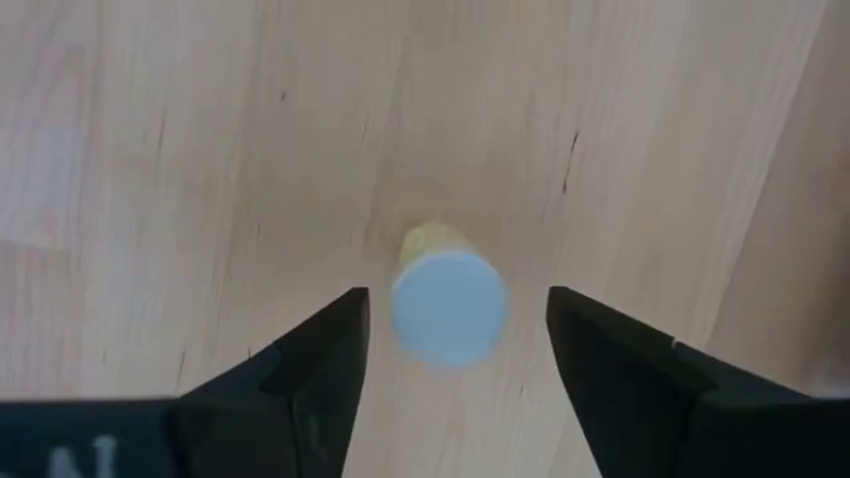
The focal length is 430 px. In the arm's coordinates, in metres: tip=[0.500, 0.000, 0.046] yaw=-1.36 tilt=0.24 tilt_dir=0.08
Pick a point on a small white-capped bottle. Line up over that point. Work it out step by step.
Small white-capped bottle: pixel (449, 308)
Going straight down, the gripper lands at: (465, 309)
Gap right in the image ≈ -0.005 m
Gap up in the image ≈ 0.004 m
Image right, in the arm's axes = (cos(yaw), sin(yaw)) = (cos(-1.36), sin(-1.36)) = (0.209, -0.978)
Image up, in the arm's axes = (-sin(yaw), cos(yaw)) = (0.978, 0.209)
Move = gap right * image right + gap up * image up = -0.005 * (0.209, -0.978) + 0.004 * (0.978, 0.209) = (0.003, 0.006) m
Target = tip + move = (0.500, 0.000) + (0.003, 0.006) = (0.503, 0.006) m
Distance to move = sqrt(0.003^2 + 0.006^2) = 0.007 m
Already lined up (within 0.02 m)? 0.007 < 0.02, so yes
